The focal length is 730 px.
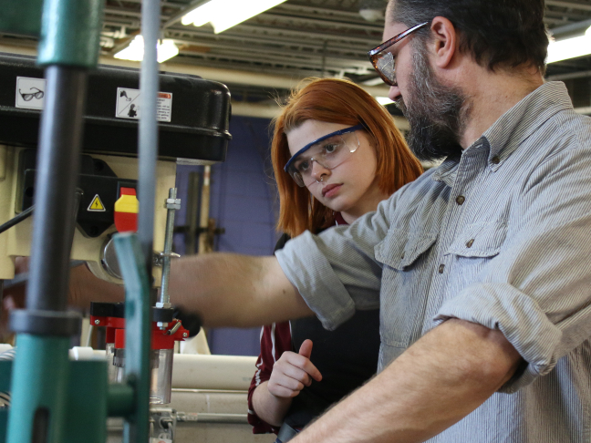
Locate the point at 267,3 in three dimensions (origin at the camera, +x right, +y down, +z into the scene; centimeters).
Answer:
(-15, -120, 406)

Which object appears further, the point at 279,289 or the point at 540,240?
the point at 279,289

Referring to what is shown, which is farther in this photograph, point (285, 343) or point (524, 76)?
point (285, 343)

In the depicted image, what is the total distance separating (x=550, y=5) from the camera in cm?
456

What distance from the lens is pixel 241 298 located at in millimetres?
1270

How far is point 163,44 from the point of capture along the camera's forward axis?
17.2 ft

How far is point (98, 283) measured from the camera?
1196mm

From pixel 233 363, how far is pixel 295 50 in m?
4.14

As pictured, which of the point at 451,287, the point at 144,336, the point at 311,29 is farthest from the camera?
the point at 311,29

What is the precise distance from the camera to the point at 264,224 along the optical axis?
7.26 metres

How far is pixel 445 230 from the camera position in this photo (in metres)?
1.14

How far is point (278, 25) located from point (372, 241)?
14.3 feet

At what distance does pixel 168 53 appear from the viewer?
5385 mm

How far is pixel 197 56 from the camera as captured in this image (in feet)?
21.4

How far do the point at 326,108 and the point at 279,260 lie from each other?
1.91ft

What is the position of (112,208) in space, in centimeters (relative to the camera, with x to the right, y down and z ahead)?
(-26, -2, 103)

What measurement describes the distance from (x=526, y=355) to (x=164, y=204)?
564 mm

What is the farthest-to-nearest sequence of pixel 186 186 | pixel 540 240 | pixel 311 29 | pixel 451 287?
pixel 186 186 → pixel 311 29 → pixel 451 287 → pixel 540 240

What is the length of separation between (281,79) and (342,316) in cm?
505

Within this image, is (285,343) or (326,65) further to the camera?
(326,65)

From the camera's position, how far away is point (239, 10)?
4.19 m

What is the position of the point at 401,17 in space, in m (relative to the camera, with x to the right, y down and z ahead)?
(0.18, -0.34, 1.22)

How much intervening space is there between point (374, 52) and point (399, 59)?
2.1 inches
